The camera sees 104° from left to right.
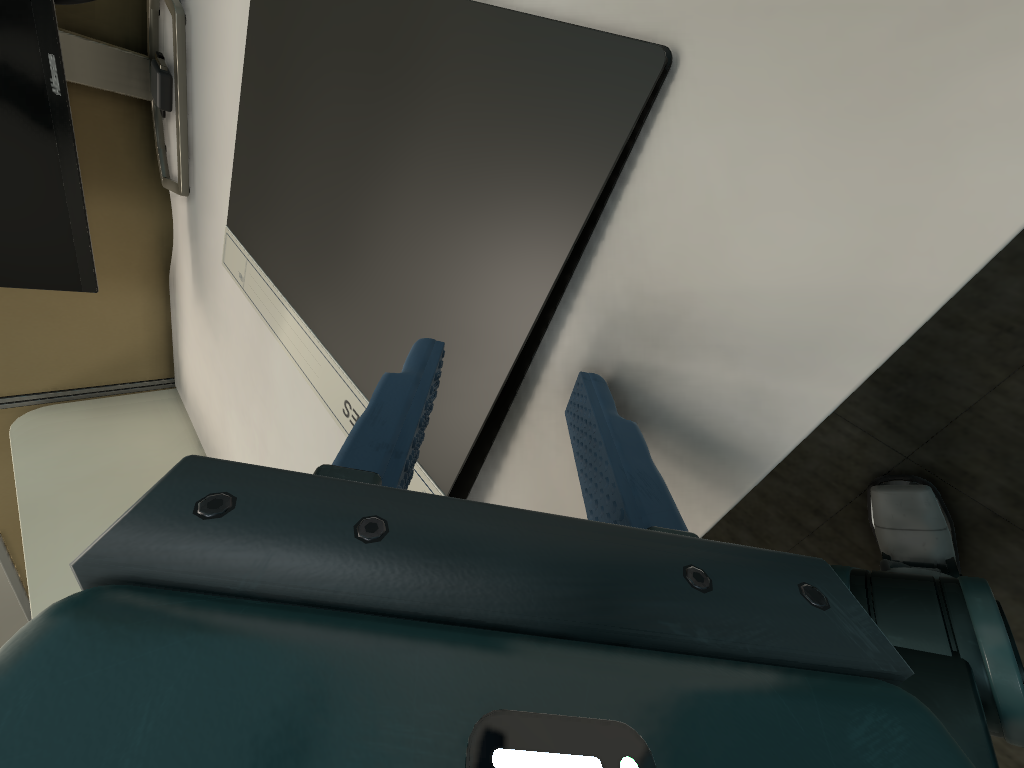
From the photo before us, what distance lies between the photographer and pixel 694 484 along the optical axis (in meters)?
0.141

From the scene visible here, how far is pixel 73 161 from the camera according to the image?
42.8 centimetres

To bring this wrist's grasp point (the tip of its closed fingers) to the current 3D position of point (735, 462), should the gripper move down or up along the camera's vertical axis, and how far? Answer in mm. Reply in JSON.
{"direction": "down", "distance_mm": 28}

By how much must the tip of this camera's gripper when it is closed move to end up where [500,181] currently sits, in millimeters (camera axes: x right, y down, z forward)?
(-3, -82, 13)

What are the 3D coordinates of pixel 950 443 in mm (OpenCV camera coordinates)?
(674, 91, 614)

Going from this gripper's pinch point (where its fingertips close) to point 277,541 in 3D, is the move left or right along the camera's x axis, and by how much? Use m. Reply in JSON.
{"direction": "left", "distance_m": 0.029}

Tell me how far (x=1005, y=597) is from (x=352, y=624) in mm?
987

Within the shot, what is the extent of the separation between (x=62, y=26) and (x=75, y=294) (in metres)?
0.343

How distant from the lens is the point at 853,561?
71.7 cm

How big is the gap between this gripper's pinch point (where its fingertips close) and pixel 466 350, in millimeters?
43

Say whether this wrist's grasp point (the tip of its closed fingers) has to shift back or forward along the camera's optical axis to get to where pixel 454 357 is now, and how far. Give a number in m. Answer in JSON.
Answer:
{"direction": "forward", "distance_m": 0.041}

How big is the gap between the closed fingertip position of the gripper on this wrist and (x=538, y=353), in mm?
31

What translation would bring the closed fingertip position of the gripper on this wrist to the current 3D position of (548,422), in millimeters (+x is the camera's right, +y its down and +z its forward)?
(18, 19, 28)

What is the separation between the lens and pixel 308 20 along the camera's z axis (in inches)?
9.74

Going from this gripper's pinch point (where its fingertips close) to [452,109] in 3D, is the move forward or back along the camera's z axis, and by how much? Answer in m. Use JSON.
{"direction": "forward", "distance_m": 0.026}

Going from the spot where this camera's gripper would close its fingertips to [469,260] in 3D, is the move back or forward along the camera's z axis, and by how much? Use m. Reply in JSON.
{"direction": "forward", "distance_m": 0.029}

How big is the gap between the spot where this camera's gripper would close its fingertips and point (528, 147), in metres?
0.091

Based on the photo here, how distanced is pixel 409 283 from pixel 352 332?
0.064 m

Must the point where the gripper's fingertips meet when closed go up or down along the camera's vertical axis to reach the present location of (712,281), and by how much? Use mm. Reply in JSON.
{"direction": "up", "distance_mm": 31}

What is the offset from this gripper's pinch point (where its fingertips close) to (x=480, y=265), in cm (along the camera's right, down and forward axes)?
(-1.2, -5.1, 2.5)
